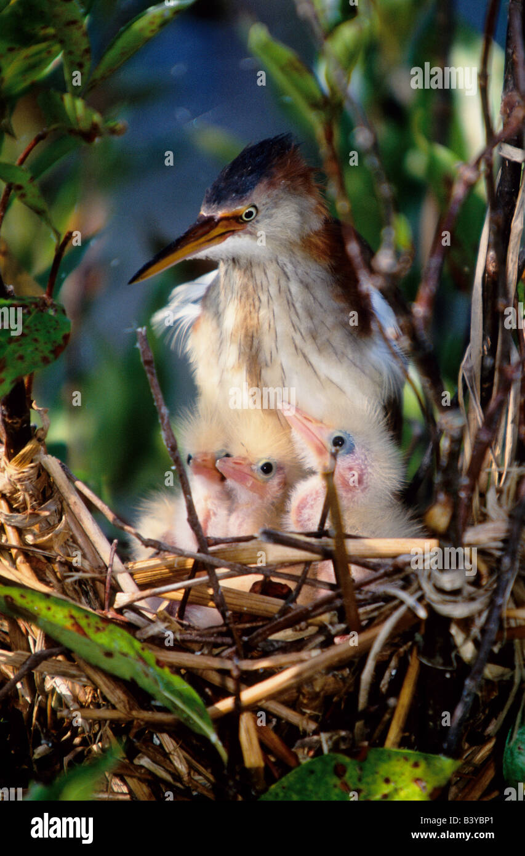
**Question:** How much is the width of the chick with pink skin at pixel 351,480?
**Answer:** From the image, the width of the chick with pink skin at pixel 351,480 is estimated at 4.3 cm.

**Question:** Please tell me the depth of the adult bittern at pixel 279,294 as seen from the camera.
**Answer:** The range from the camera to the adult bittern at pixel 279,294 is 47.8 cm.

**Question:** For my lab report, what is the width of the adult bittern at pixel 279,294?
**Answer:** For the adult bittern at pixel 279,294, the width is 8.6 cm.

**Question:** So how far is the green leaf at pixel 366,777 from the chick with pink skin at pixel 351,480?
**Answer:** As the crow flies, the green leaf at pixel 366,777 to the chick with pink skin at pixel 351,480 is 12.5 cm.

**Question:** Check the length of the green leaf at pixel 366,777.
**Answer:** Along its longest axis, the green leaf at pixel 366,777 measures 5.7 cm.

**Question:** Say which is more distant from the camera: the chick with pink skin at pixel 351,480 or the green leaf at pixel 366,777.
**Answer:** Checking the chick with pink skin at pixel 351,480 against the green leaf at pixel 366,777, the farther from the camera turns out to be the chick with pink skin.

